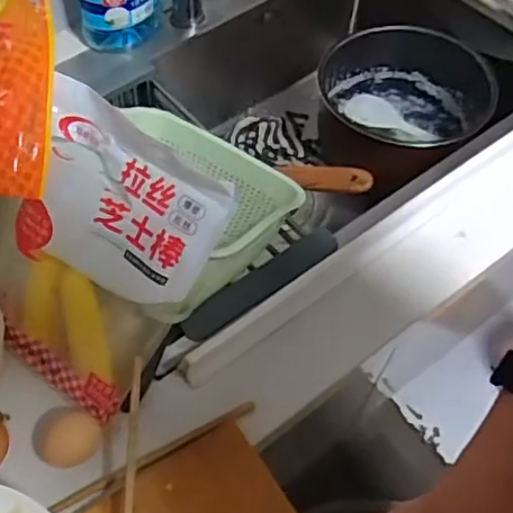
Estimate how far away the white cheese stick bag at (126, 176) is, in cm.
52.8
